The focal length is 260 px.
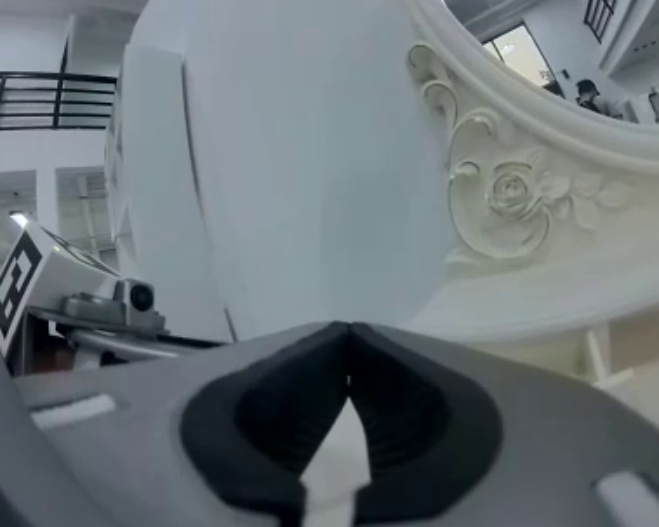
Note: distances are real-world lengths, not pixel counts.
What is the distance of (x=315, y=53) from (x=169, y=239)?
74.4cm

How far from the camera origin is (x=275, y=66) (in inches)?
19.79

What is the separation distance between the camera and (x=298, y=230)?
583 mm

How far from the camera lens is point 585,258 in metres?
0.222

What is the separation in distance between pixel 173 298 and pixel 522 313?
3.028ft

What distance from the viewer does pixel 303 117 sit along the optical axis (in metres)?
0.487

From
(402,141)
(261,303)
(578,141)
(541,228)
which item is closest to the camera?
(578,141)

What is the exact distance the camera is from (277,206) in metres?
0.611

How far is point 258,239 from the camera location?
70.0 cm

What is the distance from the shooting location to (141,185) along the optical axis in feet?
2.517

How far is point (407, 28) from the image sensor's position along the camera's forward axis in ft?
0.959

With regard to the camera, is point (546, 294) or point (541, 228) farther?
point (541, 228)

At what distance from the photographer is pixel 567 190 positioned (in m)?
0.215

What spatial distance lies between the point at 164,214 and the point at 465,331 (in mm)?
938

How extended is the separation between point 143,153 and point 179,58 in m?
0.512

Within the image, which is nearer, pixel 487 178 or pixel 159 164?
pixel 487 178

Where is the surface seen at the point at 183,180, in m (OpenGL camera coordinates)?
(-0.547, 0.284, -0.875)

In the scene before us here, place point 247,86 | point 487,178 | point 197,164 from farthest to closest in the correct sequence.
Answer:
point 197,164, point 247,86, point 487,178

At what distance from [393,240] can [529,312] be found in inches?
10.34

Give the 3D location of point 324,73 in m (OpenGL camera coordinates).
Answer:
(-0.016, 0.364, -0.421)

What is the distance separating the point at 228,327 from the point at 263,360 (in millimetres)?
953

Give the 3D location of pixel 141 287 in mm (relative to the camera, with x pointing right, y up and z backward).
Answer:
(-118, -20, -152)

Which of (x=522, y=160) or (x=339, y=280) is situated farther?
(x=339, y=280)
